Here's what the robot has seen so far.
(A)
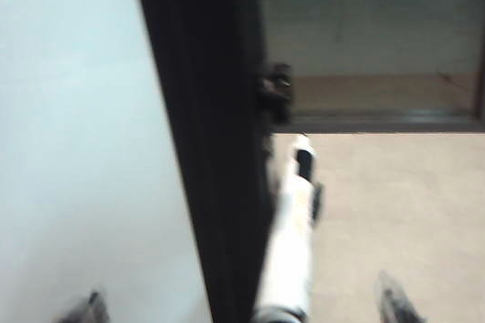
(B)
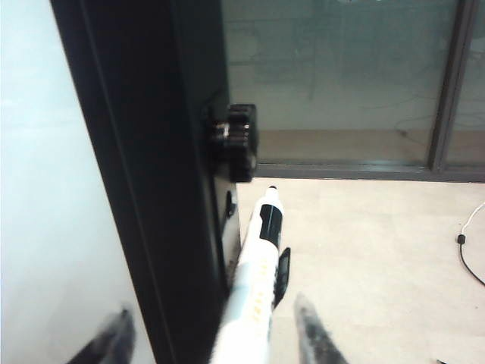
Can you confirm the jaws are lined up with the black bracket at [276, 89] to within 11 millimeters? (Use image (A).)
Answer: No.
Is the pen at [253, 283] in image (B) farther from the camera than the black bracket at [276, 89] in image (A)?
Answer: No.
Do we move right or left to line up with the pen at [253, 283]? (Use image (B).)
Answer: Right.
